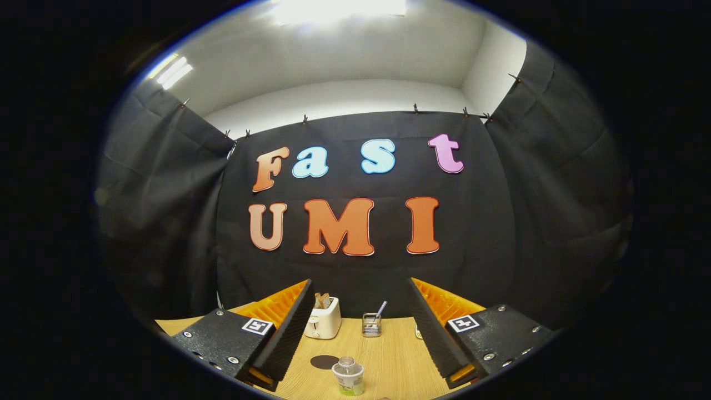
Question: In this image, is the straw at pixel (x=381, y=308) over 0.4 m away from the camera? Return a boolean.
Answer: true

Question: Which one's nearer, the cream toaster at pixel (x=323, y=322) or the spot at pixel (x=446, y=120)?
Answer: It looks like the cream toaster at pixel (x=323, y=322) is nearer.

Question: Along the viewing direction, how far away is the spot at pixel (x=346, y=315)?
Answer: The camera is 0.729 m from the spot at pixel (x=346, y=315).

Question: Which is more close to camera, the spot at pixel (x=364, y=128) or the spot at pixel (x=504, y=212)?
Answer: Should be the spot at pixel (x=504, y=212).

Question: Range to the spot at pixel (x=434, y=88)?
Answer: Roughly 1.694 m.

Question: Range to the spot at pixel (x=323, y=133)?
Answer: Around 1.117 m.

